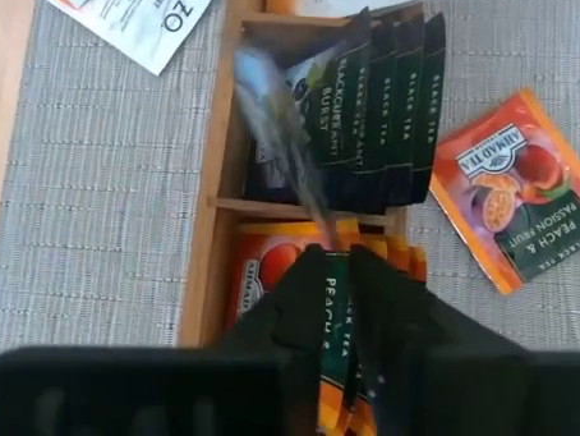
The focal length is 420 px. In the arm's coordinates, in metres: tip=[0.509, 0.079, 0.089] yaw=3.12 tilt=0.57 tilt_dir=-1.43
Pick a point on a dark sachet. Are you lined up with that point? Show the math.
Dark sachet: at (427, 127)
Where the gripper would land: (335, 280)
Error right in the image ≈ 0.031 m
Error up in the image ≈ 0.050 m
Image right, in the arm's axes = (cos(yaw), sin(yaw)) = (cos(3.12), sin(3.12)) = (-1.000, 0.022)
Image up, in the arm's axes = (-sin(yaw), cos(yaw)) = (-0.022, -1.000)
Move = error right × image right + error up × image up = 0.031 × (-1.000, 0.022) + 0.050 × (-0.022, -1.000) = (-0.032, -0.049) m
Target = tip + move = (0.509, 0.079) + (-0.032, -0.049) = (0.477, 0.030) m
Length of the move = √((-0.032)² + (-0.049)²) = 0.059 m
Lined up (within 0.02 m)? 0.059 ≥ 0.02, so no
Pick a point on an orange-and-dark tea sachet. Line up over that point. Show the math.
Orange-and-dark tea sachet: at (526, 203)
Where the gripper would land: (335, 280)
Error right in the image ≈ 0.090 m
Error up in the image ≈ 0.036 m
Image right, in the arm's axes = (cos(yaw), sin(yaw)) = (cos(3.12), sin(3.12)) = (-1.000, 0.022)
Image up, in the arm's axes = (-sin(yaw), cos(yaw)) = (-0.022, -1.000)
Move = error right × image right + error up × image up = 0.090 × (-1.000, 0.022) + 0.036 × (-0.022, -1.000) = (-0.091, -0.034) m
Target = tip + move = (0.509, 0.079) + (-0.091, -0.034) = (0.418, 0.045) m
Length of the move = √((-0.091)² + (-0.034)²) = 0.097 m
Already lined up (within 0.02 m)? 0.097 ≥ 0.02, so no
